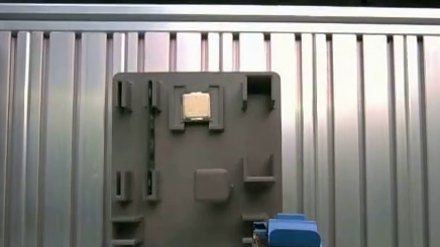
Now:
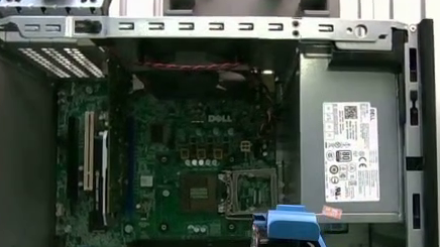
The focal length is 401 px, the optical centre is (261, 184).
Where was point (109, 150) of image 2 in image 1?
out of view
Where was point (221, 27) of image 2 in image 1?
out of view
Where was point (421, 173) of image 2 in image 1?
out of view
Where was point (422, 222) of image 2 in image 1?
out of view
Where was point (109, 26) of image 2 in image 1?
out of view
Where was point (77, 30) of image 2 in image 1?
out of view
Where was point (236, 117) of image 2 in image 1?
out of view
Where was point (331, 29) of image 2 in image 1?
out of view
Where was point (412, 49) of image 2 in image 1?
out of view
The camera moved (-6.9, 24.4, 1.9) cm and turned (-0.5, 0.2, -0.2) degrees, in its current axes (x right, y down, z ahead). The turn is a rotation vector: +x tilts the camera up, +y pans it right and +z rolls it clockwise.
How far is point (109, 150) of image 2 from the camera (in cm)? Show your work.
Match in image 1: out of view, so can't triangulate
Depth by eye ≈ 37.2 cm
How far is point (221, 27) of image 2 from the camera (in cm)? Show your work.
Match in image 1: out of view, so can't triangulate
Depth by eye ≈ 29.4 cm
